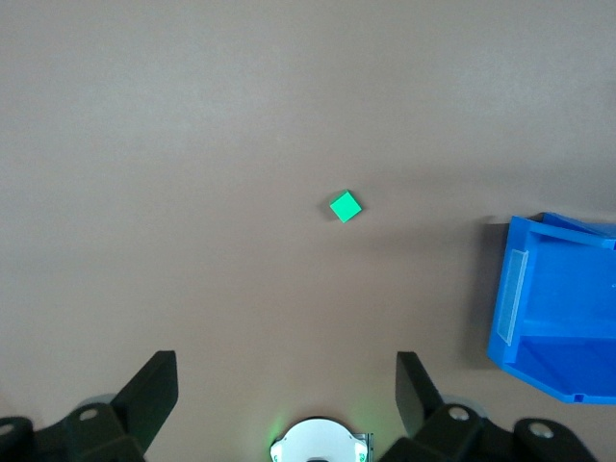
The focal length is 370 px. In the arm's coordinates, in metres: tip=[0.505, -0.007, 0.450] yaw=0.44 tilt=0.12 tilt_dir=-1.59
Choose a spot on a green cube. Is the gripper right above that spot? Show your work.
Green cube: at (346, 206)
Spot straight below the gripper: (318, 220)
Gap right in the image ≈ 0.043 m
Gap up in the image ≈ 0.026 m
Image right, in the arm's axes = (cos(yaw), sin(yaw)) = (cos(0.44), sin(0.44)) = (0.905, 0.426)
Image up, in the arm's axes = (-sin(yaw), cos(yaw)) = (-0.426, 0.905)
Move = gap right × image right + gap up × image up = 0.043 × (0.905, 0.426) + 0.026 × (-0.426, 0.905) = (0.028, 0.042) m
Target = tip + move = (0.505, -0.007) + (0.028, 0.042) = (0.533, 0.035) m
Distance to move = √(0.028² + 0.042²) = 0.050 m
Lined up (within 0.02 m)? 0.050 ≥ 0.02, so no
